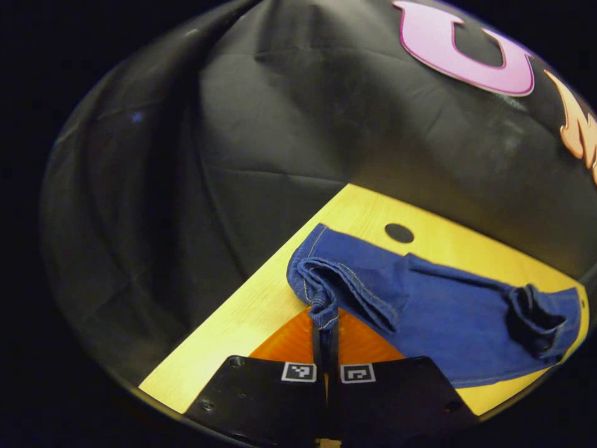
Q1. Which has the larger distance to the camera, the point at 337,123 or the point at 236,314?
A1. point at 337,123

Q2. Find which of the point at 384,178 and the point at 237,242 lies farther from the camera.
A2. point at 237,242

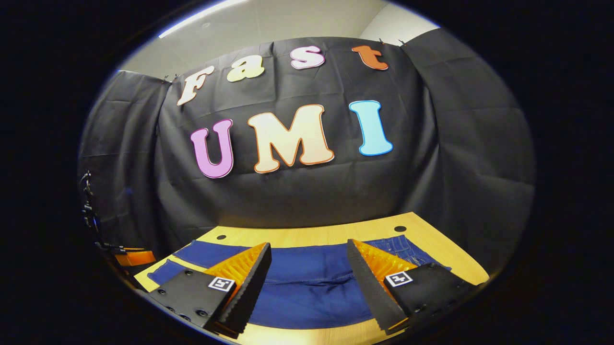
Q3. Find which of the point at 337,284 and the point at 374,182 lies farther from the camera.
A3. point at 374,182

